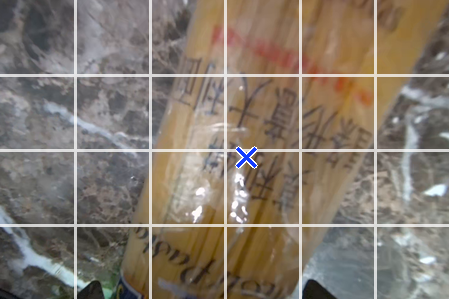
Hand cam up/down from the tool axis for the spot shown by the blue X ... up
